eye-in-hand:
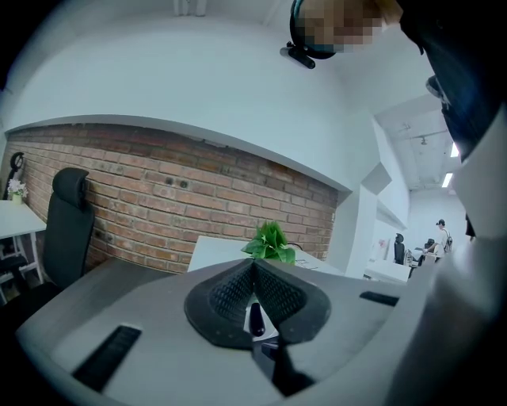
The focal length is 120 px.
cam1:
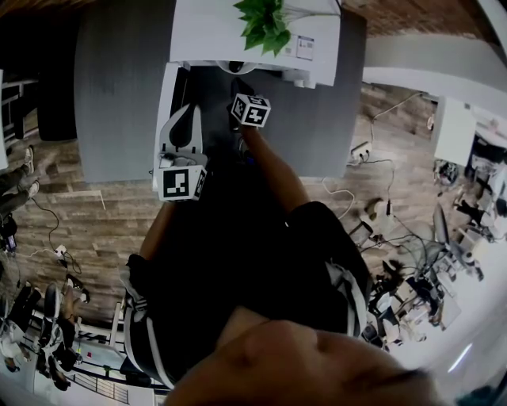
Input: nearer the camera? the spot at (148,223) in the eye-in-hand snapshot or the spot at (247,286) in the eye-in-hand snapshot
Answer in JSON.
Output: {"answer": "spot at (247,286) in the eye-in-hand snapshot"}
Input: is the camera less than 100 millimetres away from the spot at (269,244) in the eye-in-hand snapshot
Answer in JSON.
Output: {"answer": false}
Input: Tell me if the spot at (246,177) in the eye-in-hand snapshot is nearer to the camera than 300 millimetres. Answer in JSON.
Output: {"answer": false}
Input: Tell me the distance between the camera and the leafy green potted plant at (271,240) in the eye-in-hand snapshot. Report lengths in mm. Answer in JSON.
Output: {"answer_mm": 306}
